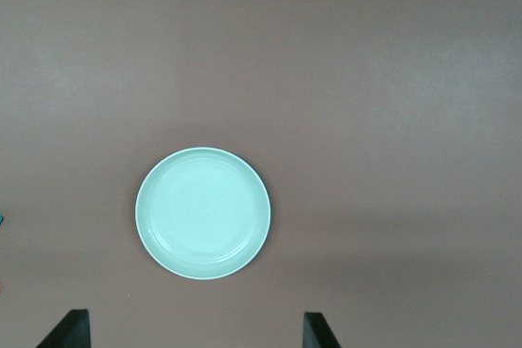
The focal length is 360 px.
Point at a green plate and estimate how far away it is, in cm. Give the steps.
Position in the image: (204, 213)
Opposite edges: (135, 213), (269, 213)
Apparent span = 269 − 135 = 134 px
Actual span ≈ 19.9 cm
Distance = focal length × actual span ÷ apparent span = 360 × 19.9 ÷ 134 = 53.5 cm
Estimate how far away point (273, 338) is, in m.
0.589
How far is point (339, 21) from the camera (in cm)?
51.7
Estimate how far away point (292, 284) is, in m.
0.575
